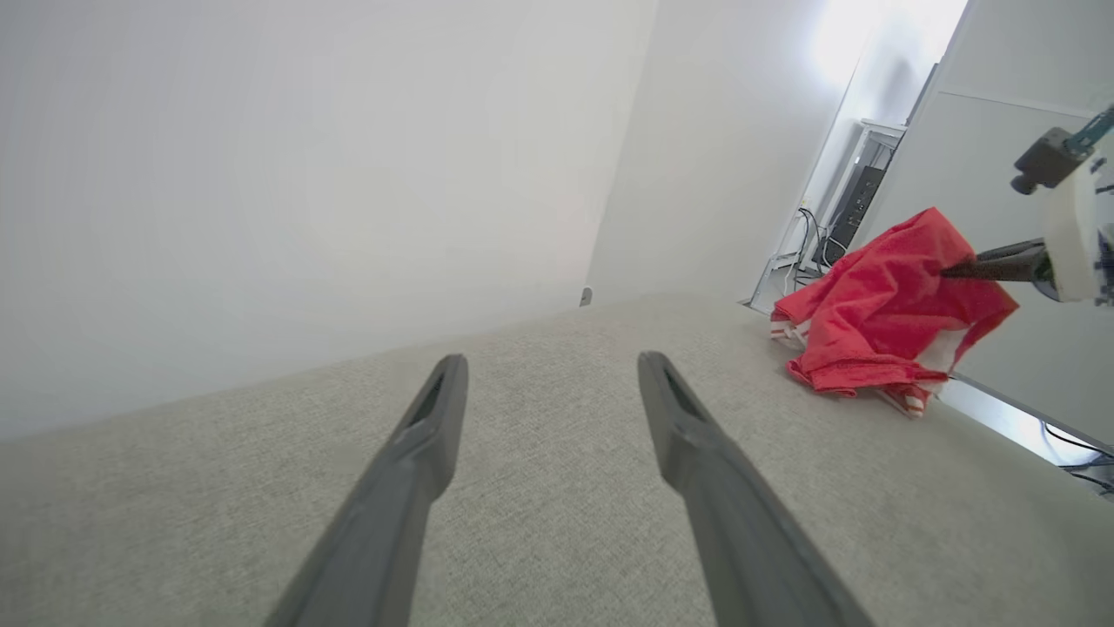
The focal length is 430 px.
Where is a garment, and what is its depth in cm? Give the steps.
Position in the image: (888, 320)
Edge pixels: (840, 259), (941, 384)
Span in pixels = √((941 − 840)² + (384 − 259)²) = 161 px
Physical span ≈ 14.3 cm
Depth = focal length × physical span ÷ span in pixels = 430 × 14.3 ÷ 161 = 38.2 cm
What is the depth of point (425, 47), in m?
0.372
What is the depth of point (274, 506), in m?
0.180
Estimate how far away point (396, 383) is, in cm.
27.2
